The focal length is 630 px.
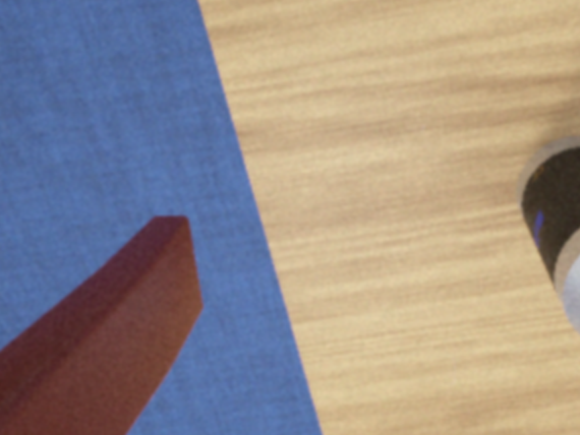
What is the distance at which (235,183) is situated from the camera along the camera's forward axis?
36.8 centimetres

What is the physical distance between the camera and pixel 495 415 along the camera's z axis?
16.78 inches

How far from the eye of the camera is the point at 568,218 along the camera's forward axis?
27.0cm

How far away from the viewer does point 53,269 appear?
41.1 centimetres

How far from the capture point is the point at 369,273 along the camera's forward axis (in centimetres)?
38.4

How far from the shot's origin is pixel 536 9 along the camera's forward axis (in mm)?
297

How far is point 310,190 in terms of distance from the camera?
36.3cm

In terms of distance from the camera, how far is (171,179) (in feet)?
1.221
